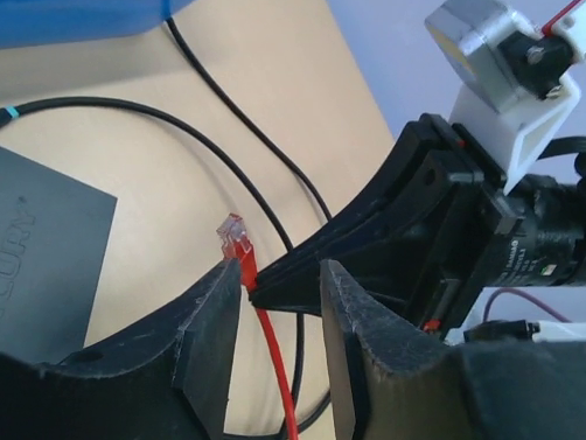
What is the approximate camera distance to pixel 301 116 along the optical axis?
1.837 ft

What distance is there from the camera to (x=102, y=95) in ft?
1.14

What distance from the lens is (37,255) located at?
250mm

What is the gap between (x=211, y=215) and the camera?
39.2cm

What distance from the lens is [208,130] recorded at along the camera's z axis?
0.42 metres

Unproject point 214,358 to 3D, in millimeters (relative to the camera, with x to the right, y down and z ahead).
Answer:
(-19, 34, 112)

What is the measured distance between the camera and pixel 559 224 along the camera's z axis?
0.21 m

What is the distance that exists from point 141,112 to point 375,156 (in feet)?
1.31

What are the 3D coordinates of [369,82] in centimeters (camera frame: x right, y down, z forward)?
(12.8, -23.0, 75.9)

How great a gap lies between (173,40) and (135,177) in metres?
0.16

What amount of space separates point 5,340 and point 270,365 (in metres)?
0.21

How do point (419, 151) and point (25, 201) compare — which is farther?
point (25, 201)

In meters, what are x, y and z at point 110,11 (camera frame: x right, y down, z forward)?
(-0.124, -0.141, 0.307)

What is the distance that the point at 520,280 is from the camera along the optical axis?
8.78 inches

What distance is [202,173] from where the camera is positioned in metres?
0.40

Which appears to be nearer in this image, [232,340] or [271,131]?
[232,340]

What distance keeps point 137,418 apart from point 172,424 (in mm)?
18

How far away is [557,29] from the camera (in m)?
0.16

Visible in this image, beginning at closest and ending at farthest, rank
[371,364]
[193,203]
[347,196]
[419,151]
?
[371,364], [419,151], [193,203], [347,196]

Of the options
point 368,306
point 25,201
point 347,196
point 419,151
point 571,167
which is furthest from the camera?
point 571,167

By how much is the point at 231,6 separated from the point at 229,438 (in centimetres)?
44.8

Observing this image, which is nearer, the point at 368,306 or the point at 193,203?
the point at 368,306

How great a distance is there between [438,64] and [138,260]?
571mm
